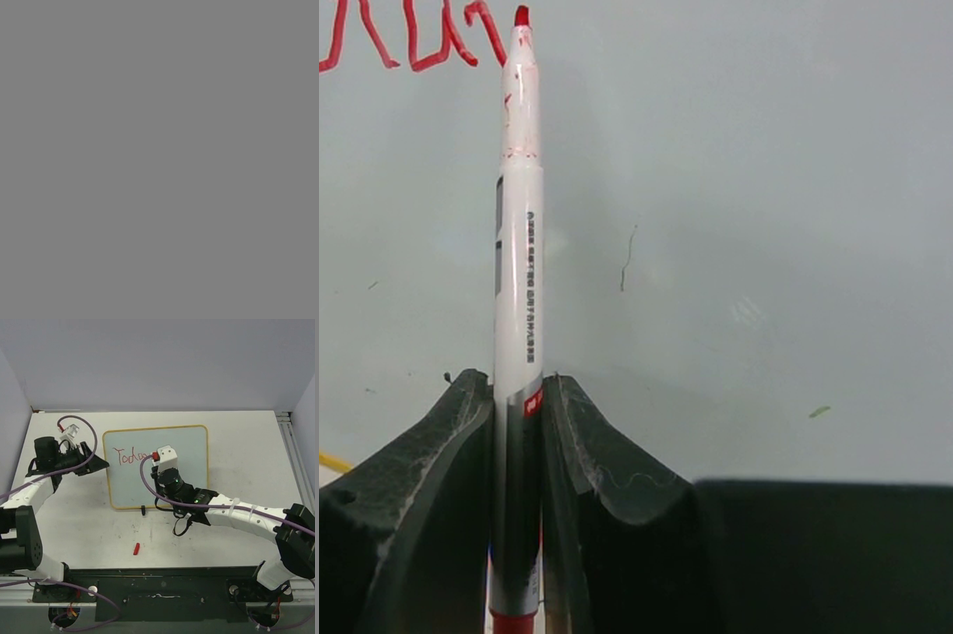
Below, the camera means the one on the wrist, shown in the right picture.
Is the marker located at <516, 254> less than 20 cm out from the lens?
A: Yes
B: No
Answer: A: Yes
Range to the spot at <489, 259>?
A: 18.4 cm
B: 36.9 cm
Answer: A: 18.4 cm
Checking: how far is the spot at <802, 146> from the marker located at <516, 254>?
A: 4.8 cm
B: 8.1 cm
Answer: B: 8.1 cm
